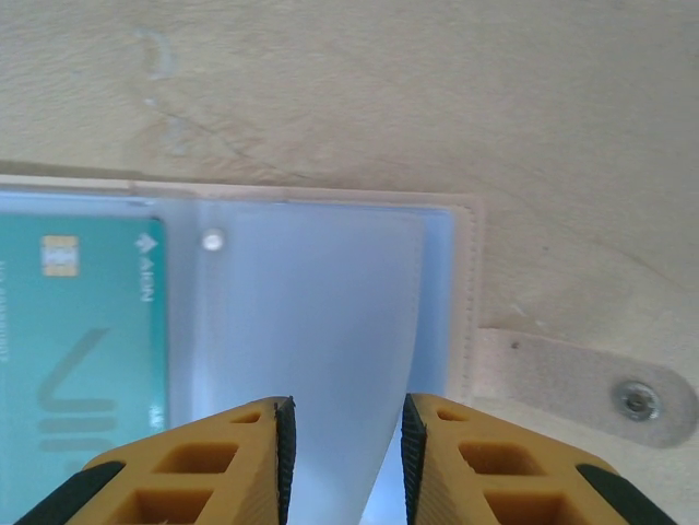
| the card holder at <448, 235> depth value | 13.0 cm |
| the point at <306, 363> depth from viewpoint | 12.8 cm |
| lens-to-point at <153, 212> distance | 12.0 cm |
